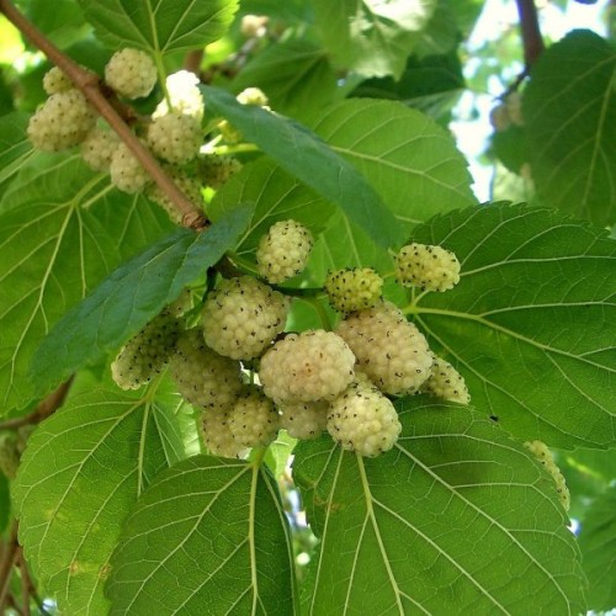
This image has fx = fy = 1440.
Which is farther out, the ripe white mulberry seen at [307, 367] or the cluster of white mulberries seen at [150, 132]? cluster of white mulberries
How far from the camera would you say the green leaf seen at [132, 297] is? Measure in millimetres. 287
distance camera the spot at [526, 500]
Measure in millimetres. 309
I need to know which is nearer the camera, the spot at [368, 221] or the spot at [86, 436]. spot at [368, 221]
